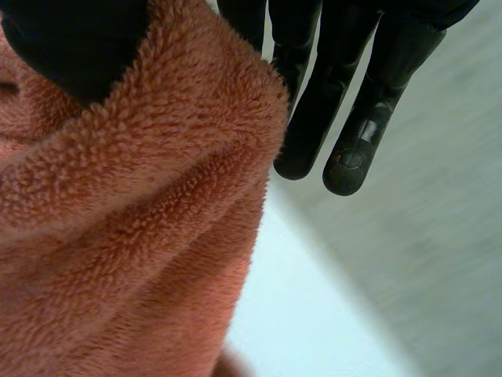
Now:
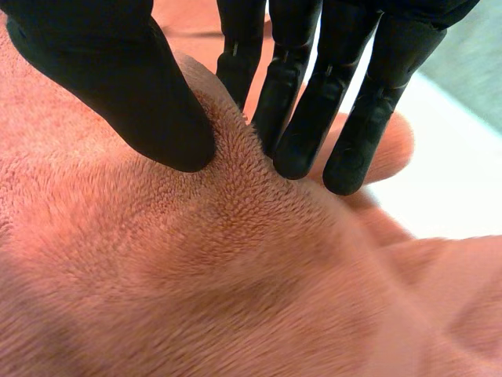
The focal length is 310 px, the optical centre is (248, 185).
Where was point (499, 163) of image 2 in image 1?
[286, 233]
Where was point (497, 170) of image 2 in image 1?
[283, 239]
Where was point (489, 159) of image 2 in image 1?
[280, 229]
